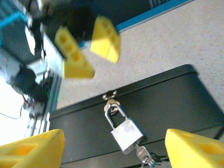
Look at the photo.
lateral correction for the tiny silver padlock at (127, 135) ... right
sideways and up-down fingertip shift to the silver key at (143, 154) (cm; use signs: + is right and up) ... [+3.1, -5.4]
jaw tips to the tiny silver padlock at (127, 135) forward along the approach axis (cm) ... 4.1
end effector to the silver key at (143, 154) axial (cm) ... 2.7
